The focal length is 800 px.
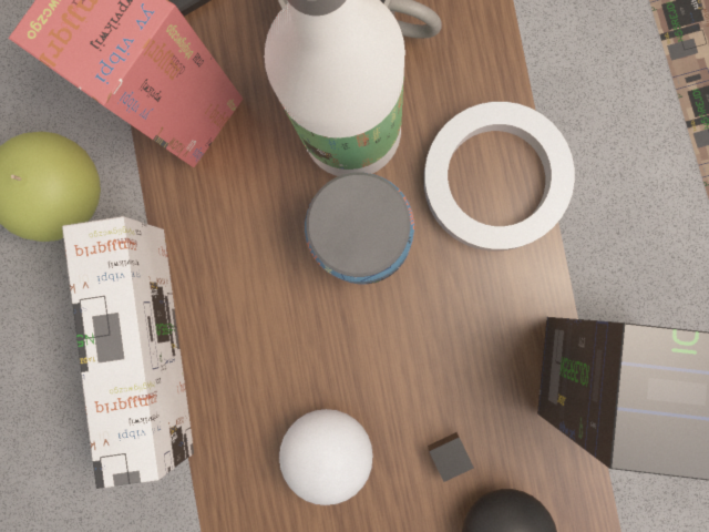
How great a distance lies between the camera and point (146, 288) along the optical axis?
55.4 centimetres

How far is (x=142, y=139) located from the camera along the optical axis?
0.62 m

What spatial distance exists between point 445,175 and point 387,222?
9.2 cm

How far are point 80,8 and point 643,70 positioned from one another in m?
0.41

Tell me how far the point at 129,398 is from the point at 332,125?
228 millimetres

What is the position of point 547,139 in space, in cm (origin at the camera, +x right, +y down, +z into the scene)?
(14.2, -9.3, 58.5)

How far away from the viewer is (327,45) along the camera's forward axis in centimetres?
37.0

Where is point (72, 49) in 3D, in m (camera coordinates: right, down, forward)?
(-0.151, -0.116, 0.428)

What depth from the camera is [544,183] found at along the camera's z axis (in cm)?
60.8

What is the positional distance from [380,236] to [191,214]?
0.584 feet

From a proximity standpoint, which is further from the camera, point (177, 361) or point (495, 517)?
point (177, 361)

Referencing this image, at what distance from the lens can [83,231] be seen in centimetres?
52.7

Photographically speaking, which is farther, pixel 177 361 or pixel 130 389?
pixel 177 361

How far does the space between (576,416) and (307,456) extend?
7.14 inches

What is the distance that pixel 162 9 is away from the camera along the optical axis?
16.80 inches

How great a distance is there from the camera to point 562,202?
583 millimetres

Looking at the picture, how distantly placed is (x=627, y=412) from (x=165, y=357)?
323 millimetres

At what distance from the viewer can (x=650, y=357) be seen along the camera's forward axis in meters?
0.40

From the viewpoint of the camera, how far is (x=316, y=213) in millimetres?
520

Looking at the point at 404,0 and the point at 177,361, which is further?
the point at 177,361

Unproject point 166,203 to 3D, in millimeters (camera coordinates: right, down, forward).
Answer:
(-146, -49, 621)
